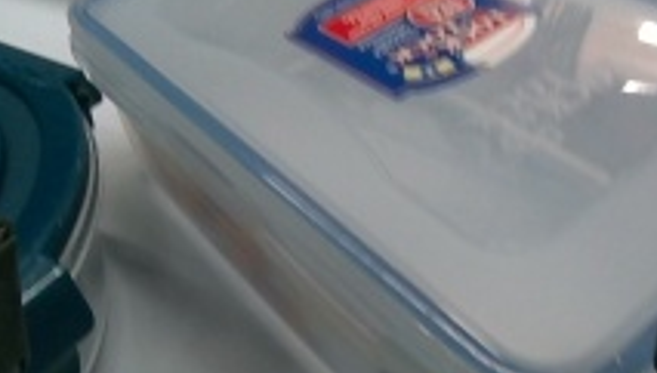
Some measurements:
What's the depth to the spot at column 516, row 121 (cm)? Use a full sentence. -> The camera sees the spot at column 516, row 121 at a depth of 15.5 cm.
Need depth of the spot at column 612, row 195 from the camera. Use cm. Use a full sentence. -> From the lens, the spot at column 612, row 195 is about 13.9 cm away.
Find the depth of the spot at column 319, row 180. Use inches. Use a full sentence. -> Looking through the camera, the spot at column 319, row 180 is about 5.7 in away.
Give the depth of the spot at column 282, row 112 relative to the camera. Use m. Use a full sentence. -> The camera sees the spot at column 282, row 112 at a depth of 0.161 m.
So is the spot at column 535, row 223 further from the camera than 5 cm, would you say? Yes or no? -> yes
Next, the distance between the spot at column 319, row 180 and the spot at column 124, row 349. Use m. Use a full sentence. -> Measured in 3D, the distance from the spot at column 319, row 180 to the spot at column 124, row 349 is 0.094 m.
